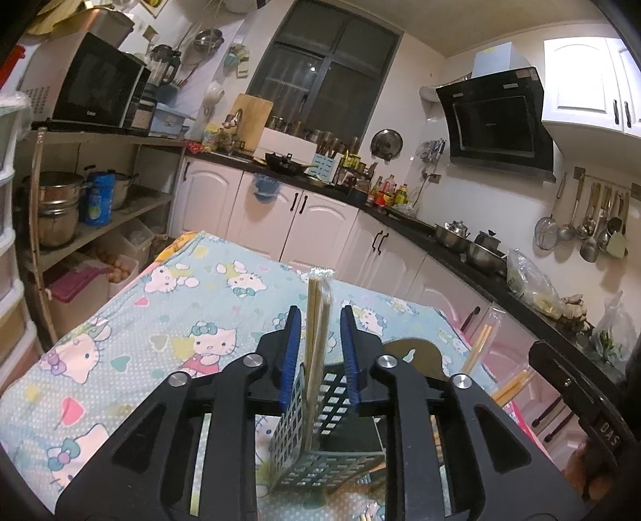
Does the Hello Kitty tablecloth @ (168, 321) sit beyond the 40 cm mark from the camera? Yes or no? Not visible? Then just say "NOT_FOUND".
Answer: No
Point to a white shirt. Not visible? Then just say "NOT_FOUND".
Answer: NOT_FOUND
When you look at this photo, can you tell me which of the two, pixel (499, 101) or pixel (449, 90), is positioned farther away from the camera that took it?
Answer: Pixel (449, 90)
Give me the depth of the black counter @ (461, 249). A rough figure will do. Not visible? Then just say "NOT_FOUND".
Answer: 85 cm
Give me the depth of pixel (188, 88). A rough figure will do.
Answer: 132 cm
